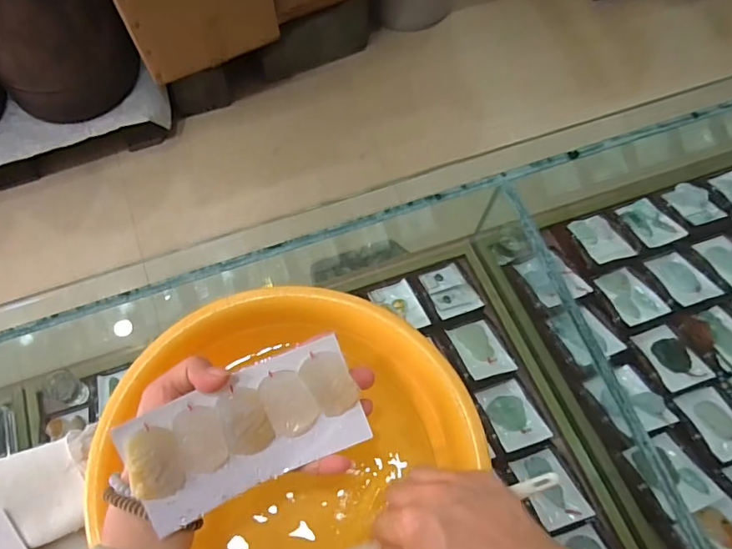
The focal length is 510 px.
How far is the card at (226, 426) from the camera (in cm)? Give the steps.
Opposite edges: (128, 488), (353, 380)
Physical size ≈ 16.4 cm
Apparent size = √((353 − 128)² + (488 − 380)²) = 250 px
Distance from the camera = focal length × physical size / apparent size = 510 × 16.4 / 250 = 33.5 cm
